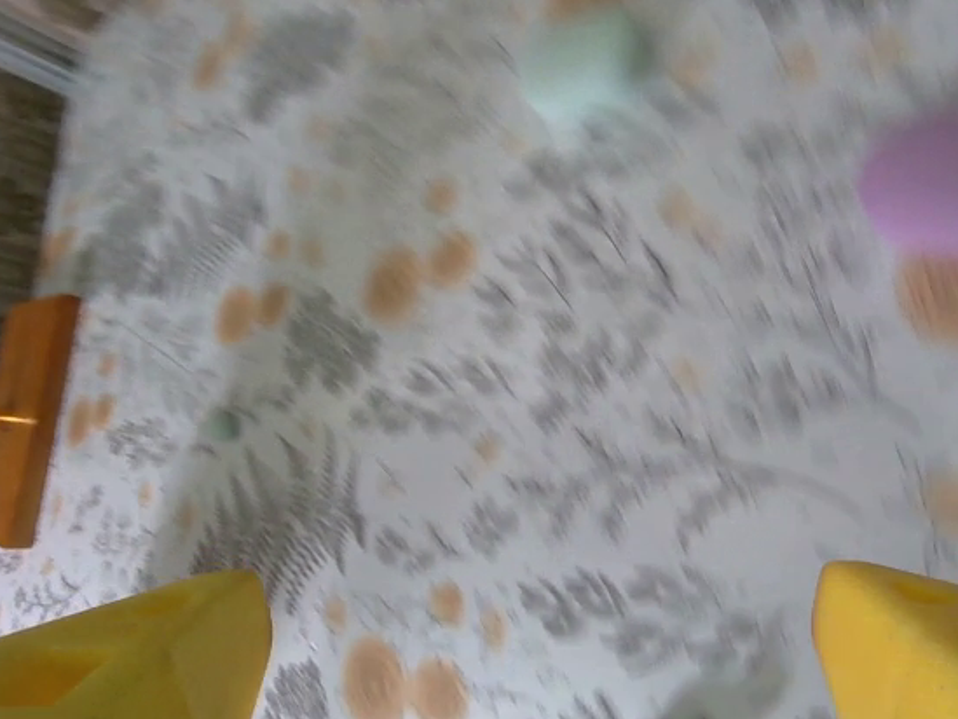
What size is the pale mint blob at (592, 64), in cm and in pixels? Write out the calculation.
True span ≈ 5.5 cm
Endpoints: (524, 97), (641, 41)
Apparent span = sqrt((641 - 524)^2 + (97 - 41)^2) = 130 px
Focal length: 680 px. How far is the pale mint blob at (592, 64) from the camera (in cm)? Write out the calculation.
Depth = focal length * true span / apparent span = 680 * 5.5 / 130 = 28.8 cm
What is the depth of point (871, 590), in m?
0.080
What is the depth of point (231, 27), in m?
0.539
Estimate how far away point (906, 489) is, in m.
0.208
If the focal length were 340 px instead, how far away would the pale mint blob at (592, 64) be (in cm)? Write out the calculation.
Depth = focal length * true span / apparent span = 340 * 5.5 / 130 = 14.4 cm
